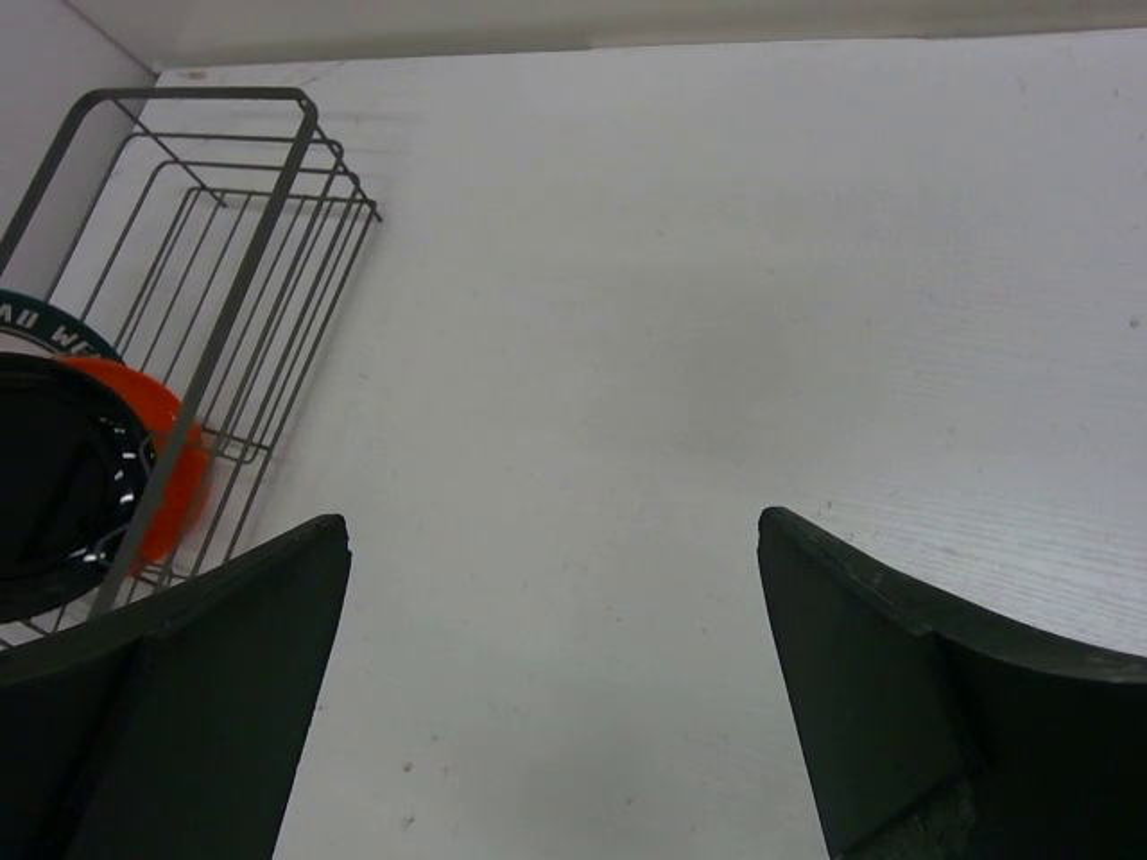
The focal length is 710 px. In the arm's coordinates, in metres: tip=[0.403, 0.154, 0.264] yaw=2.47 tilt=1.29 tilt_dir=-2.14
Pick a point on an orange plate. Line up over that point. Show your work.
Orange plate: at (185, 497)
Going straight down, the gripper lands at: (730, 641)
Offset right in the image: about -0.365 m
Offset up in the image: about 0.112 m
Image right, in the arm's axes = (cos(yaw), sin(yaw)) = (cos(2.47), sin(2.47)) = (-0.783, 0.622)
Image up, in the arm's axes = (-sin(yaw), cos(yaw)) = (-0.622, -0.783)
Move = offset right * image right + offset up * image up = -0.365 * (-0.783, 0.622) + 0.112 * (-0.622, -0.783) = (0.216, -0.315) m
Target = tip + move = (0.403, 0.154) + (0.216, -0.315) = (0.619, -0.161) m
Distance to move = sqrt(0.216^2 + (-0.315)^2) = 0.382 m
Lined up already (within 0.02 m)? 0.382 >= 0.02, so no
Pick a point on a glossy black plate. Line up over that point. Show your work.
Glossy black plate: at (77, 455)
Going straight down, the gripper lands at: (730, 641)
Offset right in the image: about -0.340 m
Offset up in the image: about 0.105 m
Image right, in the arm's axes = (cos(yaw), sin(yaw)) = (cos(2.47), sin(2.47)) = (-0.783, 0.622)
Image up, in the arm's axes = (-sin(yaw), cos(yaw)) = (-0.622, -0.783)
Move = offset right * image right + offset up * image up = -0.340 * (-0.783, 0.622) + 0.105 * (-0.622, -0.783) = (0.201, -0.294) m
Target = tip + move = (0.403, 0.154) + (0.201, -0.294) = (0.604, -0.140) m
Distance to move = sqrt(0.201^2 + (-0.294)^2) = 0.356 m
Lined up already (within 0.02 m)? 0.356 >= 0.02, so no
